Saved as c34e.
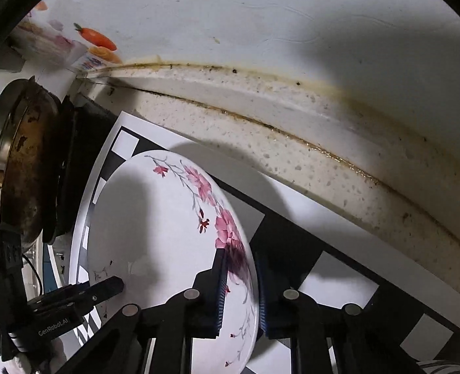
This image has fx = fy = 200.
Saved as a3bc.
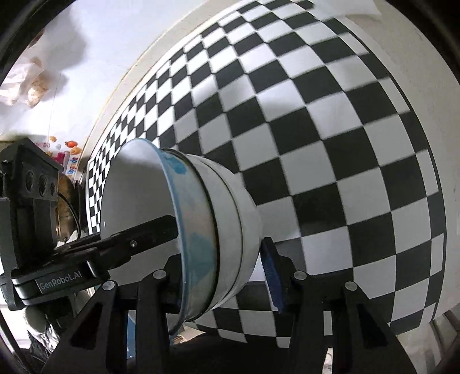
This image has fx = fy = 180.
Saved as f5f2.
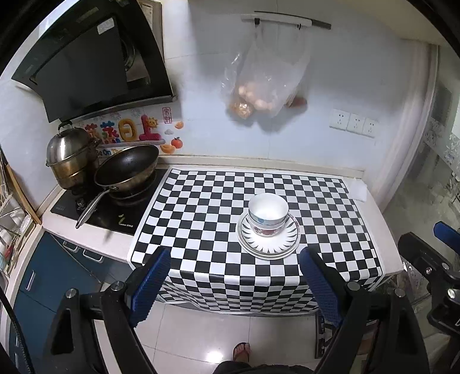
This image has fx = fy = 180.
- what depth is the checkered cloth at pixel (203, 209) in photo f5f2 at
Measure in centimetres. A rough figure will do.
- 64 cm
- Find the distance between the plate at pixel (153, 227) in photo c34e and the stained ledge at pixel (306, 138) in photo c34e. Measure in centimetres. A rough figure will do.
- 14 cm
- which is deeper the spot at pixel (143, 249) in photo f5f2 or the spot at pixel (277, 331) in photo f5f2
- the spot at pixel (277, 331) in photo f5f2
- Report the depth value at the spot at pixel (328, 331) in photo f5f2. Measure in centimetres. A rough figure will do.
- 70 cm
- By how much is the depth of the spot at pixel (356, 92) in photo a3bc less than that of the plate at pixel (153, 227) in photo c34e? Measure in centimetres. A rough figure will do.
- 7 cm
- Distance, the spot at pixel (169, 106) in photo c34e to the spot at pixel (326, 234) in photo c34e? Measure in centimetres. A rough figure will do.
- 19 cm
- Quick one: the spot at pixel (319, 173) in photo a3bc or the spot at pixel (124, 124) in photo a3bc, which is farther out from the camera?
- the spot at pixel (124, 124) in photo a3bc
